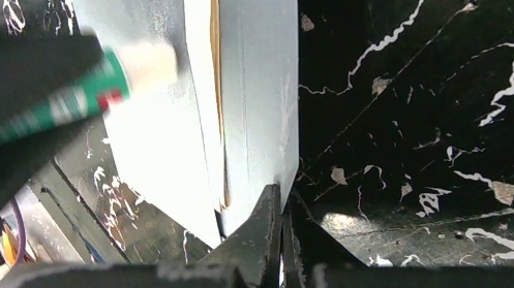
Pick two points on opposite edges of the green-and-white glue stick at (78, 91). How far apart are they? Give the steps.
Real size: about 6.0 cm
Edges: (9, 121), (174, 50)
Size in pixels = sqrt((174 - 9)^2 + (121 - 50)^2) = 180 px
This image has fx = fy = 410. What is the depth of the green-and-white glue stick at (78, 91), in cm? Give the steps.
Distance = focal length * real size / size in pixels = 410 * 6.0 / 180 = 13.7 cm
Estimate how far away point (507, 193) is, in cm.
9.7
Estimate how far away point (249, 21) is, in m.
0.123
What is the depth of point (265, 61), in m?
0.126
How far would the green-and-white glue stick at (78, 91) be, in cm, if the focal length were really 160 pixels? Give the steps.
Distance = focal length * real size / size in pixels = 160 * 6.0 / 180 = 5.3 cm
